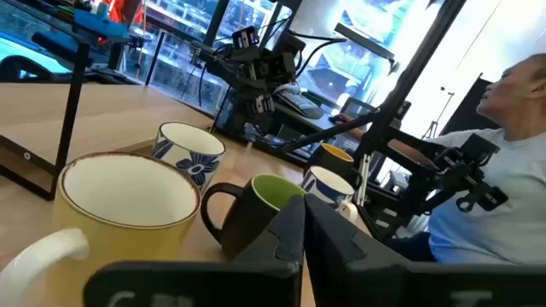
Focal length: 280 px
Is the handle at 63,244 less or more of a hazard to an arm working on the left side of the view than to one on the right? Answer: More.
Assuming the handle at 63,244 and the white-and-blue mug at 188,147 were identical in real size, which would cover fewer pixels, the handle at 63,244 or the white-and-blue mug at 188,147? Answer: The white-and-blue mug.
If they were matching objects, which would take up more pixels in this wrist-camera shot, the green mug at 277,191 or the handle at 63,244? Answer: The handle.
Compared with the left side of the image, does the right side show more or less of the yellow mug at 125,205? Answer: Less.
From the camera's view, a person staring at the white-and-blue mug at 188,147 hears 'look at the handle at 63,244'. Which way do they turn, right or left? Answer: Left.
